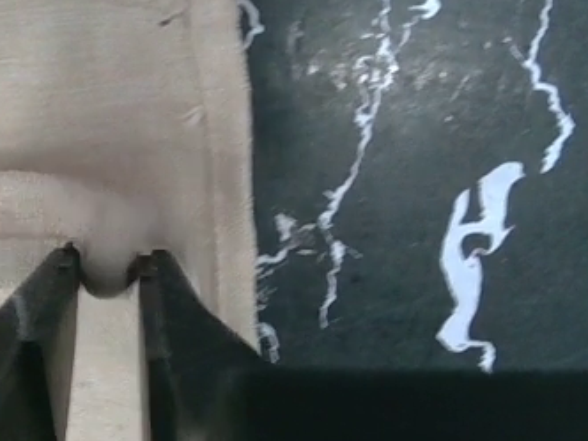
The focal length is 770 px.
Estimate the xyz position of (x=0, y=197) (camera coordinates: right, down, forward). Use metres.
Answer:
(-0.064, -0.005, 0.161)

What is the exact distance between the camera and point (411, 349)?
0.650 feet

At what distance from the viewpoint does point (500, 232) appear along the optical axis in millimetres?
180

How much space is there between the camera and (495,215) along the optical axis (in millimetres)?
178

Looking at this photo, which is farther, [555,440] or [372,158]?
[372,158]

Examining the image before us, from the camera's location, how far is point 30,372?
0.085 metres

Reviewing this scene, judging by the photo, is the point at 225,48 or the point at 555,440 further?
the point at 225,48

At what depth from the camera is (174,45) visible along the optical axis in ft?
0.486

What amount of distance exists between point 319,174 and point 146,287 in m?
0.061

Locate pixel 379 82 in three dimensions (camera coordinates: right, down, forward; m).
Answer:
(0.016, -0.028, 0.158)

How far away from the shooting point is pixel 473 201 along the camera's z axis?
175mm

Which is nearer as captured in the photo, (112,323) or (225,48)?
(225,48)

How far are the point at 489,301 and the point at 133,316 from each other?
84 mm

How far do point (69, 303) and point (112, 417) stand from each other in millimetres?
92

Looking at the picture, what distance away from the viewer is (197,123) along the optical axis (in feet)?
0.519

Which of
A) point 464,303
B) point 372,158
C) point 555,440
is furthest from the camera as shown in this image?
point 464,303

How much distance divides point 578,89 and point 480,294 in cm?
5.3

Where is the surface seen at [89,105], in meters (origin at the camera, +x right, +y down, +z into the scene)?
(-0.043, -0.024, 0.155)

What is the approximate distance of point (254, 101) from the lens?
158mm

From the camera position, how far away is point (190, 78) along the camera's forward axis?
0.500 ft

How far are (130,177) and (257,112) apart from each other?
3.1cm

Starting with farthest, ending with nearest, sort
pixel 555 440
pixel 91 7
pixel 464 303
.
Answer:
pixel 464 303
pixel 91 7
pixel 555 440

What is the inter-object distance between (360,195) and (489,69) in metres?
0.037
